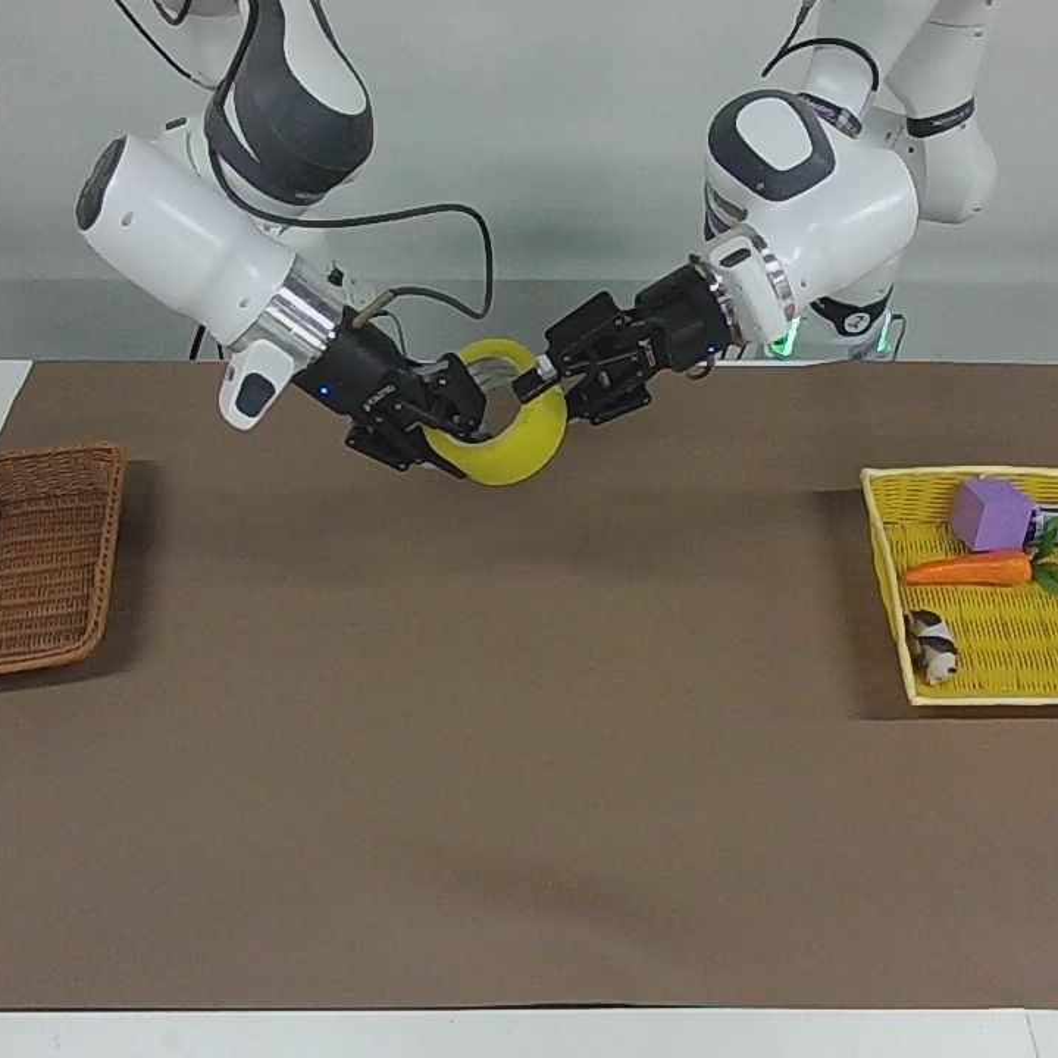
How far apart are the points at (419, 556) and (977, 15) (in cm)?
85.1
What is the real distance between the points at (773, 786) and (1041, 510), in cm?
45.5
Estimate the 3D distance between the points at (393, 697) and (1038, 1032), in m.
0.660
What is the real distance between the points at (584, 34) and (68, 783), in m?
1.344
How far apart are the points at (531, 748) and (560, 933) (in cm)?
18.1
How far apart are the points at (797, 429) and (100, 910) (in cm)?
94.6
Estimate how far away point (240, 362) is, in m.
0.630
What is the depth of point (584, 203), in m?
1.767
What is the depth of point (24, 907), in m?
0.822
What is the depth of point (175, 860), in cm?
84.8
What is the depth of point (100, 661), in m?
0.963
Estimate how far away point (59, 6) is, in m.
1.445
